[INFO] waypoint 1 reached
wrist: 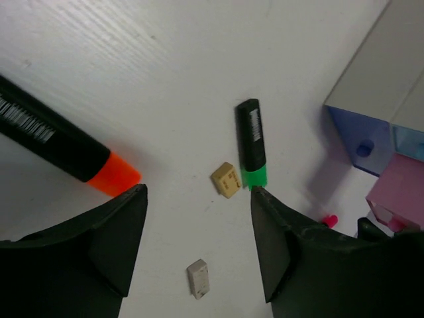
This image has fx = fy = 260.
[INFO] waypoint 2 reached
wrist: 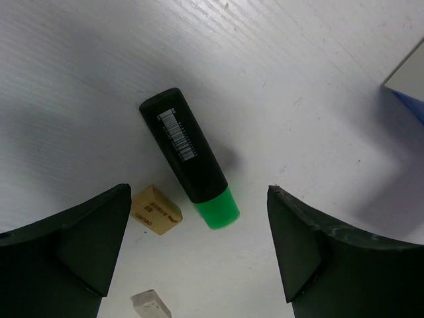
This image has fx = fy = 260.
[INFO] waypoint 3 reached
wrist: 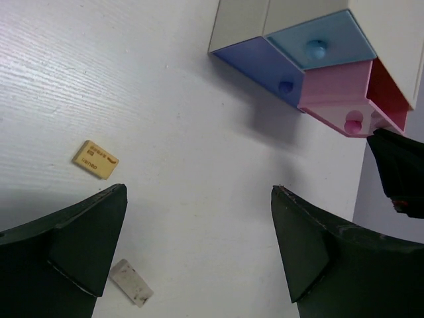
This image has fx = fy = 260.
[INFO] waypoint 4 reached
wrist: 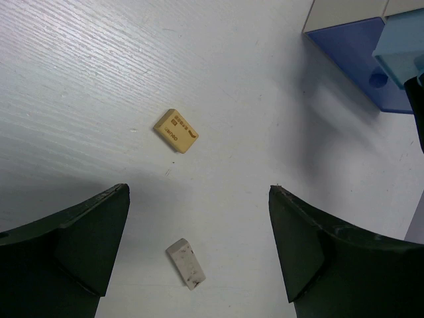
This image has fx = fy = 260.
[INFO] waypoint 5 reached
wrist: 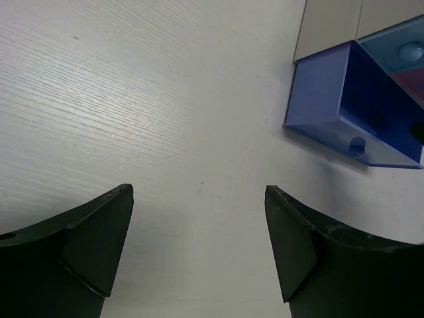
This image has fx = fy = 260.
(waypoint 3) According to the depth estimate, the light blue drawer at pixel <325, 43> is 23.6 cm from the camera.
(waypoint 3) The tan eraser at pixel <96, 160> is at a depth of 22.9 cm.
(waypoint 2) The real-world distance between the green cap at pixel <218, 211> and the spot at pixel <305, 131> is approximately 8.2 cm.
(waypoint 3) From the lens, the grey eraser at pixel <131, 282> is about 26.3 cm away.
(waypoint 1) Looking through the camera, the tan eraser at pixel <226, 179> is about 25.7 cm away.
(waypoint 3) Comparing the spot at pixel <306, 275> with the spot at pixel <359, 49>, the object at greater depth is the spot at pixel <359, 49>.
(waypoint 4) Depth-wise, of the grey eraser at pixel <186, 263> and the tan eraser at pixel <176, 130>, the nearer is the tan eraser.
